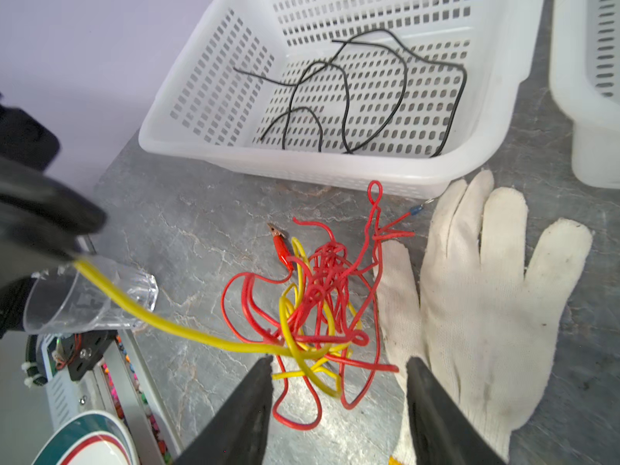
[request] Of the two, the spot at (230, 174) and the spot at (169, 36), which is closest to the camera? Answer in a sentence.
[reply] Of the spot at (230, 174) and the spot at (169, 36), the camera is closer to the spot at (230, 174).
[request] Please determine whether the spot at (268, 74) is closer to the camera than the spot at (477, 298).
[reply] No
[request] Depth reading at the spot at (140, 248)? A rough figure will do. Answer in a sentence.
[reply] Seen from the camera, the spot at (140, 248) lies at a depth of 16 inches.
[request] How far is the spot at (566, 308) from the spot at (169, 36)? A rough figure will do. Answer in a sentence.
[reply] A string stretched from the spot at (566, 308) to the spot at (169, 36) would measure 30 inches.
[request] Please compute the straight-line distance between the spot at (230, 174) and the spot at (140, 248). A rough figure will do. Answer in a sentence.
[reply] The Euclidean distance from the spot at (230, 174) to the spot at (140, 248) measures 7 inches.
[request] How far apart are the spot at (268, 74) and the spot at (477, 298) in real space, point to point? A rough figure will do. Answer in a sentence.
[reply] Going straight from the spot at (268, 74) to the spot at (477, 298) covers 15 inches.
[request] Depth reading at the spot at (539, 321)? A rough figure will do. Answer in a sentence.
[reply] Seen from the camera, the spot at (539, 321) lies at a depth of 6 inches.
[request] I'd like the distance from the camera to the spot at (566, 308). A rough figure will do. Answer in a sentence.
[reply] The range from the camera to the spot at (566, 308) is 6 inches.
